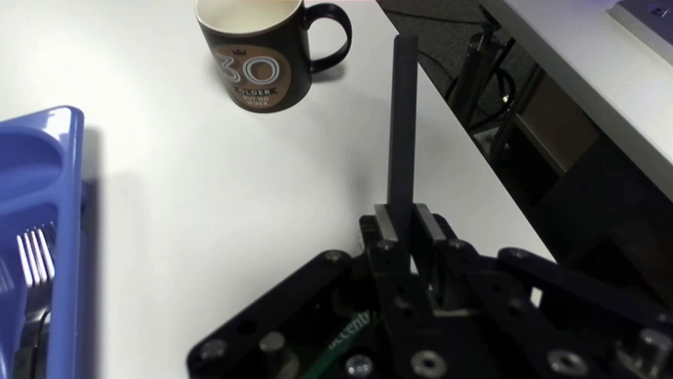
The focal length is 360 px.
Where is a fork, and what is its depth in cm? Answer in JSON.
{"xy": [37, 262], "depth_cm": 26.5}
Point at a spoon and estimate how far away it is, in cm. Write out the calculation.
Pixel: (404, 120)
Endpoints: (389, 137), (415, 138)
Span in pixels = √((415 − 389)² + (138 − 137)²) = 26 px
True span ≈ 1.2 cm
Depth = focal length × true span / span in pixels = 360 × 1.2 / 26 = 16.6 cm
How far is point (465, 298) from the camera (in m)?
0.103
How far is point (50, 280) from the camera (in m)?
0.262
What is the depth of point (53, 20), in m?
0.450
